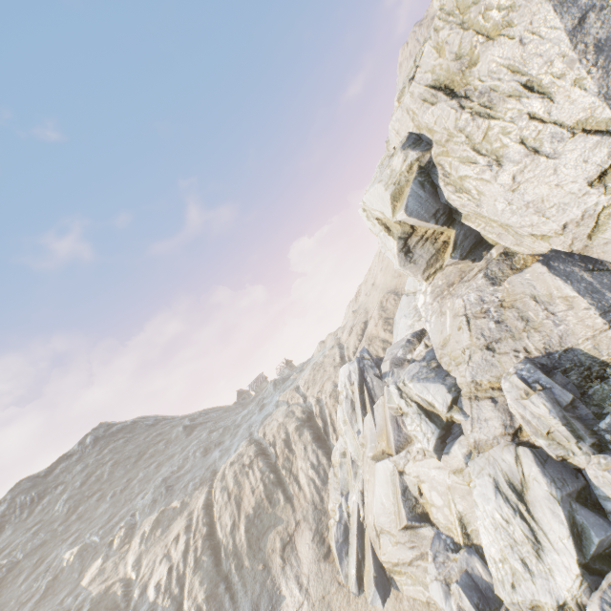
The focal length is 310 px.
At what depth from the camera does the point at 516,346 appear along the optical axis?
1555 centimetres

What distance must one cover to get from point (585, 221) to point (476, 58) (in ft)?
28.3

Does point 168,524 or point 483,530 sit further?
point 168,524

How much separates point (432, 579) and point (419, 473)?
501cm

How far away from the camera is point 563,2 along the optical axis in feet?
35.2

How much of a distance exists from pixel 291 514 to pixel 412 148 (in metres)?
33.3

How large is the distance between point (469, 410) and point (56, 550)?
254ft

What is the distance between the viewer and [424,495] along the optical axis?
1858 cm

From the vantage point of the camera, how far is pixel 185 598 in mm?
28875

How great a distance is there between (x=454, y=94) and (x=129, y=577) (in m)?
57.2

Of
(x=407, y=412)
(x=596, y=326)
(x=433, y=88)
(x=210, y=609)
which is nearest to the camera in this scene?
(x=596, y=326)

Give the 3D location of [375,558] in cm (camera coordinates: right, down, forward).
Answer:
(478, 1719, 2080)

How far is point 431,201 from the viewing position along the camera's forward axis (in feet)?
61.4

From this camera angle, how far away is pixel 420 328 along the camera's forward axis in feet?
77.7

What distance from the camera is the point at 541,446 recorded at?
1331 cm

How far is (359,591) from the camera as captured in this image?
66.9 feet

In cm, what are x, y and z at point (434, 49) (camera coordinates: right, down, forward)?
(652, -1291, 1539)

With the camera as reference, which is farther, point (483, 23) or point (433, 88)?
point (433, 88)

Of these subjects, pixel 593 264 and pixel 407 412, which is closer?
pixel 593 264

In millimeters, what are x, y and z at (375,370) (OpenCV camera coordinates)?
(5882, 5482, 25609)

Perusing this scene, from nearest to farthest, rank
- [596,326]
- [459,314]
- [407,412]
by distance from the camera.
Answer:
[596,326]
[459,314]
[407,412]

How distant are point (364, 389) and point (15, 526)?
323ft

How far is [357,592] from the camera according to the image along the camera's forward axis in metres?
20.4
